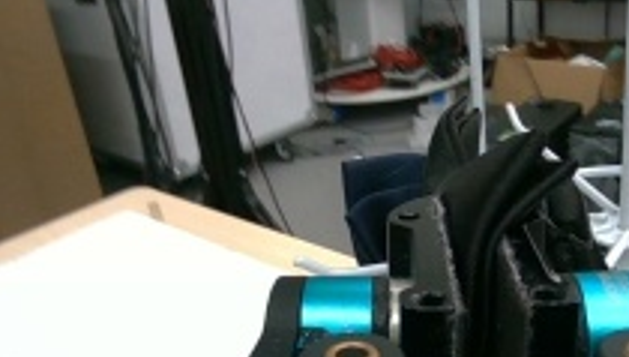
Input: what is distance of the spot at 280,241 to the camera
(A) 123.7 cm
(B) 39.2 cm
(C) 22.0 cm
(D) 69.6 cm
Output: D
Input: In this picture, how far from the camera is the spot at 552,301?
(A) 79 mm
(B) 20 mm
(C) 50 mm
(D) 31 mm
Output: A
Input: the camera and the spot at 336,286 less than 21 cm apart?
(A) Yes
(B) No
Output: A
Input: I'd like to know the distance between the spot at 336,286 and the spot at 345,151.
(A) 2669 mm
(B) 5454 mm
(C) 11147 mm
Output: A
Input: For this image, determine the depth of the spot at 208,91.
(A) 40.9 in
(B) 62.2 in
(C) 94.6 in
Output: B
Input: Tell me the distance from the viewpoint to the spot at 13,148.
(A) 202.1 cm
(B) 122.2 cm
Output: A
